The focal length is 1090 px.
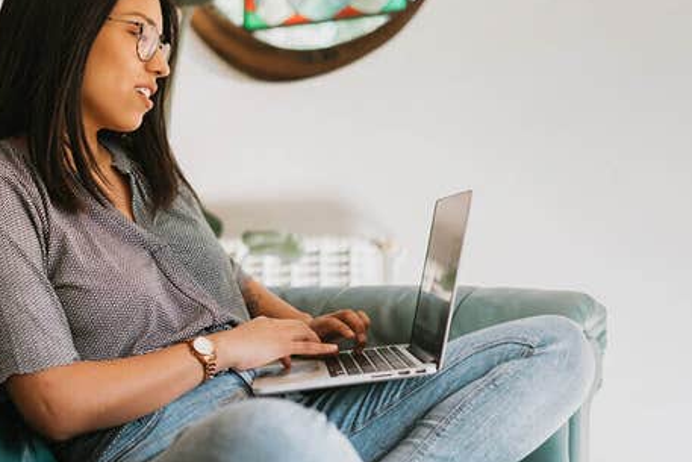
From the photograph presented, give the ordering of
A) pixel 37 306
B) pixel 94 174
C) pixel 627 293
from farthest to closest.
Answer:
pixel 627 293, pixel 94 174, pixel 37 306

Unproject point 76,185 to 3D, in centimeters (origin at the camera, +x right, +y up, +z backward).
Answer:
(-31, 5, -126)

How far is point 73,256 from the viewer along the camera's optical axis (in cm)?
119

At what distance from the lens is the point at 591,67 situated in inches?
87.4

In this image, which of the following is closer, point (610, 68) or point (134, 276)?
point (134, 276)

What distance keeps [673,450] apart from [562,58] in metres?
0.81

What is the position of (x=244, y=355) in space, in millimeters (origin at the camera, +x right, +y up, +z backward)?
(-115, -141, -1232)

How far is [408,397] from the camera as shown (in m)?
1.31

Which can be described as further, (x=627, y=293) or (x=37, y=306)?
(x=627, y=293)

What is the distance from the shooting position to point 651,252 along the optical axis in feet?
7.08

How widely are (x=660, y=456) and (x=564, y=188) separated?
1.85 feet

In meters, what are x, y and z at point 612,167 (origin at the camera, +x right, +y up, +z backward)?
(0.53, 0.13, -2.20)

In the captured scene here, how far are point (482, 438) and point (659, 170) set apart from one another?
3.57 feet

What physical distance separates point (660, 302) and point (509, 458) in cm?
99

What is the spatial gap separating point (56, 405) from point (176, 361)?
138mm

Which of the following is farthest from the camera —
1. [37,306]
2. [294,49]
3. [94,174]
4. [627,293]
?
[294,49]

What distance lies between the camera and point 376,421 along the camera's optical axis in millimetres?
1307

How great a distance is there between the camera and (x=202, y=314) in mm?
1314

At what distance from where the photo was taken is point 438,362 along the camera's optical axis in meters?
1.23

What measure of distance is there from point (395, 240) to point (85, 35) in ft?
4.12

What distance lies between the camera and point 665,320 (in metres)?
2.14

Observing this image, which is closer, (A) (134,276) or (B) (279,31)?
(A) (134,276)

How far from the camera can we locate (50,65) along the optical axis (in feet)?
4.15
